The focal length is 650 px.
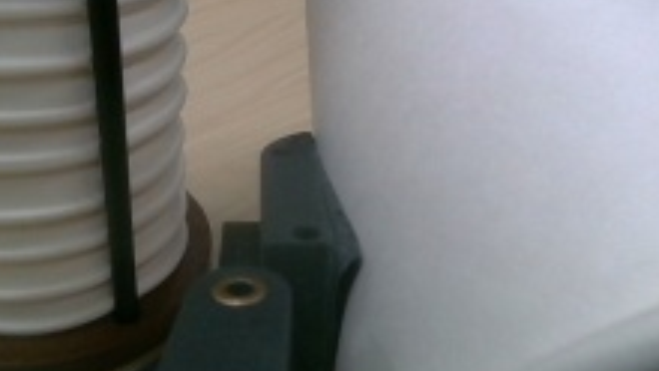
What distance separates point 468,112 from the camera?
0.249 ft

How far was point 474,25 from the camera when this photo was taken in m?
0.083

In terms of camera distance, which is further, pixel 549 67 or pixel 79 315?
pixel 79 315

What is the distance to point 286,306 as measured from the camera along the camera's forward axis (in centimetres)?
7.0

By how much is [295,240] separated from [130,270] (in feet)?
0.363

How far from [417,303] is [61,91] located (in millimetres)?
107

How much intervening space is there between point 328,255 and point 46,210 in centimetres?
10.4

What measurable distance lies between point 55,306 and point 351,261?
123mm

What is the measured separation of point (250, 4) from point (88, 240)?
1.121 ft

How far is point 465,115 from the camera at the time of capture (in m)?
0.076

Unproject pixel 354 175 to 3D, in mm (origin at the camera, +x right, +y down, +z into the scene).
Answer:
(3, -2, 90)

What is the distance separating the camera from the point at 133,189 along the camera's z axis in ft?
0.547

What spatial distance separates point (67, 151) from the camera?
0.495 feet

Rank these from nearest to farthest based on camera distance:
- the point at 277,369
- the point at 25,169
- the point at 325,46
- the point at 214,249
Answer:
the point at 277,369, the point at 325,46, the point at 25,169, the point at 214,249

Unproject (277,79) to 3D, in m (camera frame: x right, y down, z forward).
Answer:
(-0.030, -0.060, 0.366)

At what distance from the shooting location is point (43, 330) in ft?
0.577

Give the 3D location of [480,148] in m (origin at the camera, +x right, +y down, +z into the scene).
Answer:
(0.016, -0.004, 0.072)

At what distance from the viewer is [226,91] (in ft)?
1.137

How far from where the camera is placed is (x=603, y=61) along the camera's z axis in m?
0.069

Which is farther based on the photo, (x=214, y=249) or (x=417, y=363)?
(x=214, y=249)

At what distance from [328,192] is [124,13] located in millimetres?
83

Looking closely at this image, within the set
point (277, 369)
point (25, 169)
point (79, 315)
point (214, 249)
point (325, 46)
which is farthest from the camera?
point (214, 249)

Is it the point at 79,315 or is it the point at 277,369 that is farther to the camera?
the point at 79,315
